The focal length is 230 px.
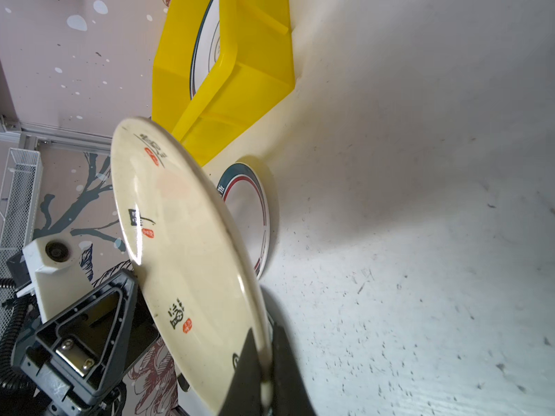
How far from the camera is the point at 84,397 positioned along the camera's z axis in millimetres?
158

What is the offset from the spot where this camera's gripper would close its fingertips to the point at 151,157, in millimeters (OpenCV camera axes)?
(-63, -74, 27)

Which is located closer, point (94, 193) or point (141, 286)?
point (141, 286)

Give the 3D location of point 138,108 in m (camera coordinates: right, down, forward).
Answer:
(-0.395, -0.264, 0.639)

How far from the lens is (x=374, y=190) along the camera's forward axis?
0.20 m

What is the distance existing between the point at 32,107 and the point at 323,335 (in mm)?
834

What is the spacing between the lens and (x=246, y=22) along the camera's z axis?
0.760 ft

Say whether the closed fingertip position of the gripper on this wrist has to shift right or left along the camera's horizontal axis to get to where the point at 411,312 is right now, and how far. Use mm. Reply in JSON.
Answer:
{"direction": "right", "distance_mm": 100}

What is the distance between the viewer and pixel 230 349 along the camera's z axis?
0.412 ft

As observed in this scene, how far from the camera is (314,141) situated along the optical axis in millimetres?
249

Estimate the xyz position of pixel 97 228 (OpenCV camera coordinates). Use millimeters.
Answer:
(-522, 56, 652)

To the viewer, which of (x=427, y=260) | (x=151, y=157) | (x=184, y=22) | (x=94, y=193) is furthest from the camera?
(x=94, y=193)

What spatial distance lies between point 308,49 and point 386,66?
0.11m

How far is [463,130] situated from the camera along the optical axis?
15.1 cm

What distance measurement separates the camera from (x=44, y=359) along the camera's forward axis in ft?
0.54

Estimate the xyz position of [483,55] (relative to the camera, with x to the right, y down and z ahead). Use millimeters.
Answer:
(123, -86, 144)

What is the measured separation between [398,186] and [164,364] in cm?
75.4

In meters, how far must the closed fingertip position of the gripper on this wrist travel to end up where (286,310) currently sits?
0.19

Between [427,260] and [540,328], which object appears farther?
[427,260]

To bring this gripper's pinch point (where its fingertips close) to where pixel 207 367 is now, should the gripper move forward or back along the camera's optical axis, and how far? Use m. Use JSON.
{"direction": "forward", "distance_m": 0.045}

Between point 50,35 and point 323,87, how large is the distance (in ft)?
1.89

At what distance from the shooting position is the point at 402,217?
17.8 cm

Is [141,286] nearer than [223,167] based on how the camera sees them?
Yes

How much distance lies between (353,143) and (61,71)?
0.68 m

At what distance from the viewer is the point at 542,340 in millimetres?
124

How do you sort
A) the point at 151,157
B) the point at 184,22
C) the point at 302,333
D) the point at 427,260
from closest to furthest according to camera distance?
the point at 151,157
the point at 427,260
the point at 302,333
the point at 184,22

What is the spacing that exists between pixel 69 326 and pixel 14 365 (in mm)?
62
